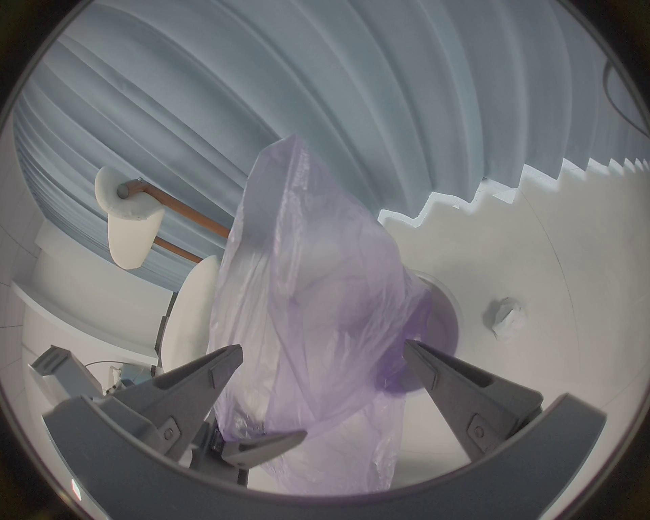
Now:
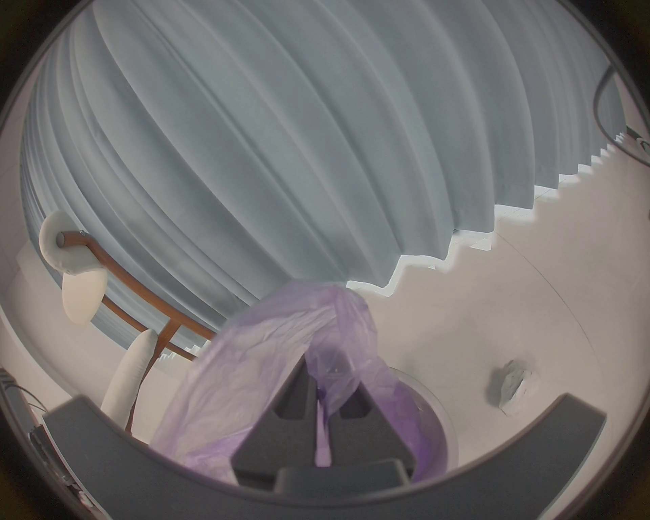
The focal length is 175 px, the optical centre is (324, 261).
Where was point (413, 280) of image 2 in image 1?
[439, 215]
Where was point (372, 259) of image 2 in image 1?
[408, 192]
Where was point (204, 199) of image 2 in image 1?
[256, 132]
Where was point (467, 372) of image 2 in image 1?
[472, 297]
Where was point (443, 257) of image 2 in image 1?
[469, 200]
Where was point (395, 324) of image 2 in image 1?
[420, 250]
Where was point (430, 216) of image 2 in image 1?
[464, 163]
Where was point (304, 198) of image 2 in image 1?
[354, 133]
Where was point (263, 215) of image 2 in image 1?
[316, 147]
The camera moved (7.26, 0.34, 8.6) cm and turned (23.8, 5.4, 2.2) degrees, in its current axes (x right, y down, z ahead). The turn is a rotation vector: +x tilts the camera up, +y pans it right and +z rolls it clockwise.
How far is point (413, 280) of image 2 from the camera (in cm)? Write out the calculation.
In image 1: (439, 215)
Lens distortion: too large to triangulate
Depth by eye ~ 50.0 cm
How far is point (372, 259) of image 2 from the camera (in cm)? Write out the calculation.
In image 1: (408, 192)
Lens distortion: too large to triangulate
Depth by eye ~ 44.7 cm
